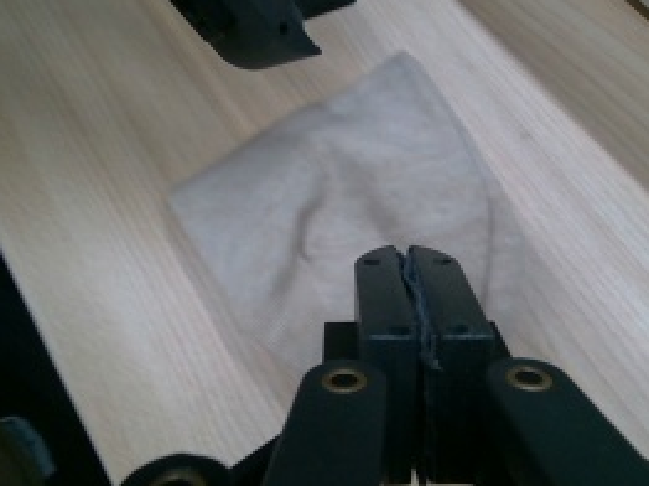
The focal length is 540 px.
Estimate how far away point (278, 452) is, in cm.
5.2
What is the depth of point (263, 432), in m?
0.148
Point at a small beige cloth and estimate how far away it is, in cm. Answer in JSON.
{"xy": [357, 179], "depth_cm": 17.0}
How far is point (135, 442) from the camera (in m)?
0.150
